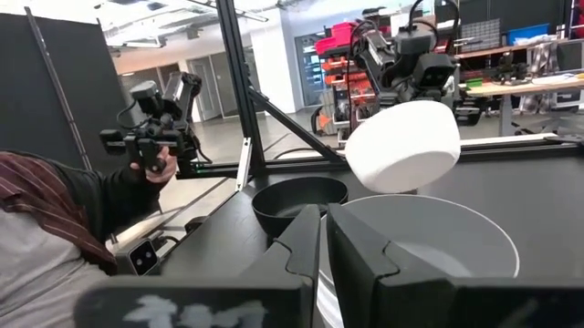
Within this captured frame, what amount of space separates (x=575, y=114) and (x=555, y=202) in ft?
11.432

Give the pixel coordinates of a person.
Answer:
(55, 227)

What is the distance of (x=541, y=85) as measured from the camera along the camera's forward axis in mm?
1964

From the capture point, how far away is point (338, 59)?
2.365 m

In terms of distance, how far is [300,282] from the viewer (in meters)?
0.036

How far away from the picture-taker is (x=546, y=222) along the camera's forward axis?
401 mm

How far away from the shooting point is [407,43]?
49.1cm

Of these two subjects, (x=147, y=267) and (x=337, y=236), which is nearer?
(x=337, y=236)

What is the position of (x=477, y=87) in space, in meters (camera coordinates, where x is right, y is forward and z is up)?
(1.409, 2.230, 0.591)

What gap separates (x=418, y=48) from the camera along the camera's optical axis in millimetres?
490

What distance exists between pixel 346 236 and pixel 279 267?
24 millimetres

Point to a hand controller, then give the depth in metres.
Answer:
(156, 137), 0.510 metres

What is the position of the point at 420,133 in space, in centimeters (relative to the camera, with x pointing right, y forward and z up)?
(15.8, 36.4, 3.9)

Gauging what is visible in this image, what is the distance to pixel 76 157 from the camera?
2119 millimetres

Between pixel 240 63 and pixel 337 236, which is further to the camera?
pixel 240 63

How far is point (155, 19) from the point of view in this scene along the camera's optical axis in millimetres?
4530

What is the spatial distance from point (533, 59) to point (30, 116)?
14.081 ft

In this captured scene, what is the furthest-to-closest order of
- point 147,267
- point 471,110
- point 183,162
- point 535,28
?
point 535,28 → point 183,162 → point 471,110 → point 147,267

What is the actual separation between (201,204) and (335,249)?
305.0cm
